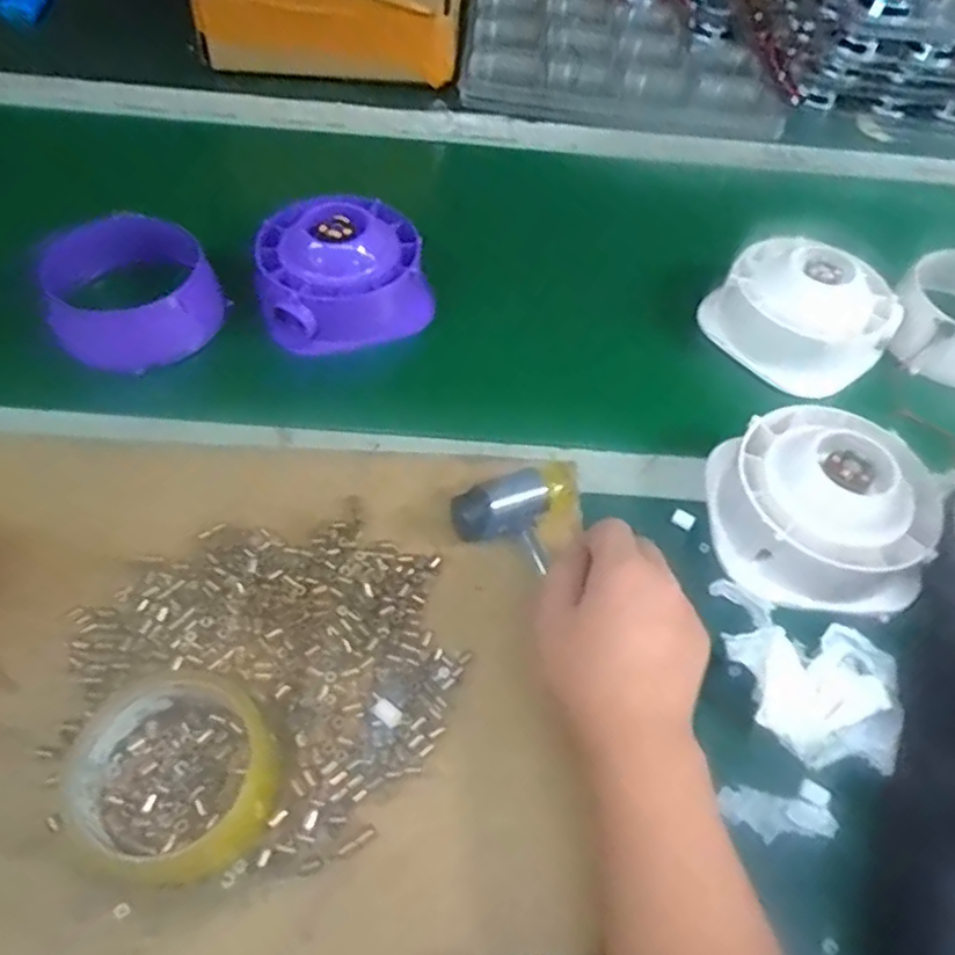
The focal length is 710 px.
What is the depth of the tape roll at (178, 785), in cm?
35.2
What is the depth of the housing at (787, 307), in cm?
59.2
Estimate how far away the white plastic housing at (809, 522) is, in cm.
47.1
